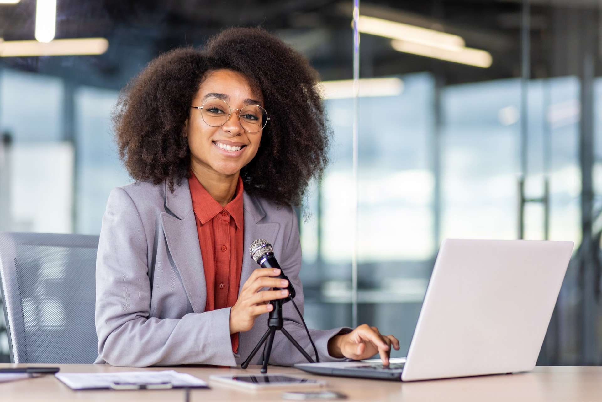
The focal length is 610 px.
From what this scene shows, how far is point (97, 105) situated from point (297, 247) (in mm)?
2299

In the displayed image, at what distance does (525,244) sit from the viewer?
113 cm

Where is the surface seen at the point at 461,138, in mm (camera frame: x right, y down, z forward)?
(1091, -421, 4152)

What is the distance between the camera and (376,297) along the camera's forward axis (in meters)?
4.21

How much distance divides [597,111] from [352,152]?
161cm

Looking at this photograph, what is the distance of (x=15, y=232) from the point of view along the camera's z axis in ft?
5.55

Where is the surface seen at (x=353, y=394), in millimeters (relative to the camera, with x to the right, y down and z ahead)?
(88, 324, 1025)

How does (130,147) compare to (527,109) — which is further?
(527,109)

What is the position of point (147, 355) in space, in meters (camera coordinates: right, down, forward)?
(-0.35, 0.35, 1.39)

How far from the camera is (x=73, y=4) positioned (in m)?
3.81

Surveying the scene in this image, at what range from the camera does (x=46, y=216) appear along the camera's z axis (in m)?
3.71

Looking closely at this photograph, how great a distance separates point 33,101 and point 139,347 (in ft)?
9.13

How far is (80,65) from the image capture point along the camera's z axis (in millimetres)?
3779

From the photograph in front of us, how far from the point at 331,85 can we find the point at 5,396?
3460 millimetres

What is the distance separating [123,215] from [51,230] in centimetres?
242

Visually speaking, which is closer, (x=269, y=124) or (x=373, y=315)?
(x=269, y=124)

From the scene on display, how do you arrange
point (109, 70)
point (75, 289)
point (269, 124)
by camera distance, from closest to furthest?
point (75, 289) → point (269, 124) → point (109, 70)

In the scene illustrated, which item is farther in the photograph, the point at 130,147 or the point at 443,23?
the point at 443,23

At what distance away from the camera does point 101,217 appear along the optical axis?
3832mm

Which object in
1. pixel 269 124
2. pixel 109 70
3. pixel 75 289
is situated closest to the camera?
pixel 75 289

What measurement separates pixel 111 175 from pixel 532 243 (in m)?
3.11

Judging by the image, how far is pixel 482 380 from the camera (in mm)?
1205

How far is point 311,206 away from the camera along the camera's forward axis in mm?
4094
